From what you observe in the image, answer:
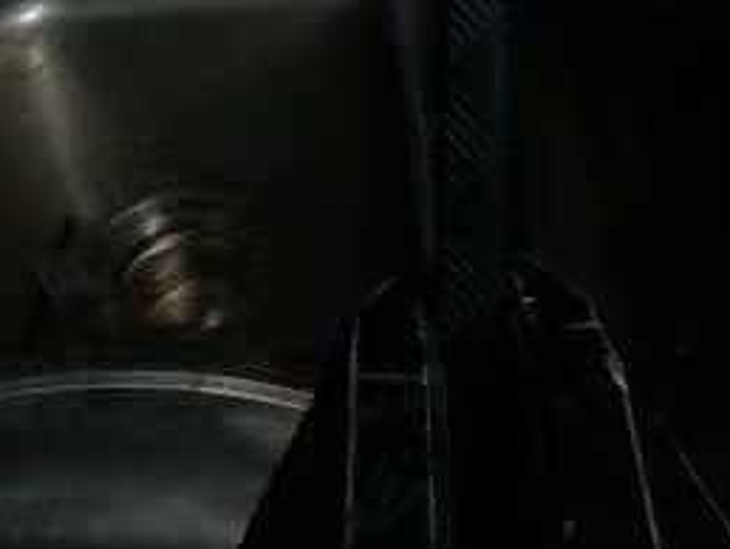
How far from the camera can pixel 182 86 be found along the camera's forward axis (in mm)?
730

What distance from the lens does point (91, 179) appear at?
0.69m

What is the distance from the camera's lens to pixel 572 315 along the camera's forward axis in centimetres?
9.1

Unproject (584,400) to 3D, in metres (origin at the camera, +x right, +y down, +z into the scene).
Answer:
(0.016, 0.009, 0.083)

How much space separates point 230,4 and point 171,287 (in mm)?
222

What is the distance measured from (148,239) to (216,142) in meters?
0.10

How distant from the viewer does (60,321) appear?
1.949ft

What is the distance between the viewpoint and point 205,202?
2.133ft

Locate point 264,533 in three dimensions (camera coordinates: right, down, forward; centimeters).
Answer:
(-0.6, 1.7, 7.7)

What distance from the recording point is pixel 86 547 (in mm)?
165

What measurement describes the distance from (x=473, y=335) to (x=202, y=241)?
543mm

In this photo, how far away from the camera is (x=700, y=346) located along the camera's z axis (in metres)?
0.24

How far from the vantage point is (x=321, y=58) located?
726 mm

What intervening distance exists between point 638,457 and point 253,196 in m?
0.59

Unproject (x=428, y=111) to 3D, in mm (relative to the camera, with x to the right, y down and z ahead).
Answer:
(5, -13, 90)

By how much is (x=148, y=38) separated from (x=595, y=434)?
696 mm

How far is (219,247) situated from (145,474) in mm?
472

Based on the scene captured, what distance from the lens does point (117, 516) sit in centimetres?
16.3
